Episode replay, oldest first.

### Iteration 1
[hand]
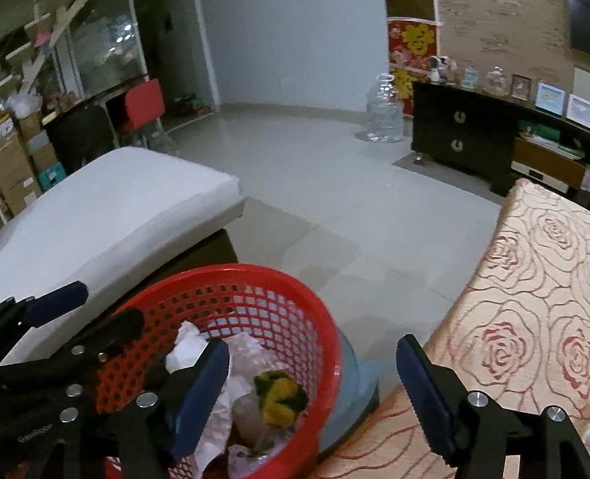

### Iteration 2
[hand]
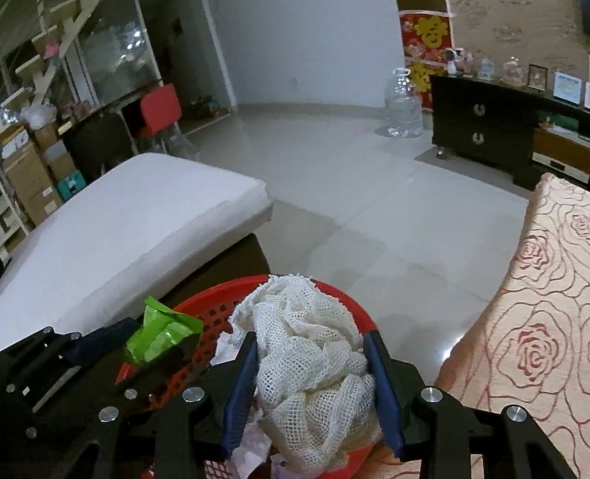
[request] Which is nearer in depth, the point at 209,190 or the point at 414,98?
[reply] point at 209,190
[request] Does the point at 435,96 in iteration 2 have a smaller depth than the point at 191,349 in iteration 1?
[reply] No.
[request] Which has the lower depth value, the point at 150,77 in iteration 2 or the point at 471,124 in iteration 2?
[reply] point at 471,124 in iteration 2
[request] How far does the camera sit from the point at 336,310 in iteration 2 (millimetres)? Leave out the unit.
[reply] 114
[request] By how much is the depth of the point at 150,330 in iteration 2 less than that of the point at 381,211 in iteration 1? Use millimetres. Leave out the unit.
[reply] 953
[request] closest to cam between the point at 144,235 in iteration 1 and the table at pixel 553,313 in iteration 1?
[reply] table at pixel 553,313 in iteration 1
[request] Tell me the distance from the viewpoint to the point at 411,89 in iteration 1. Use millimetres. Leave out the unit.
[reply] 1578
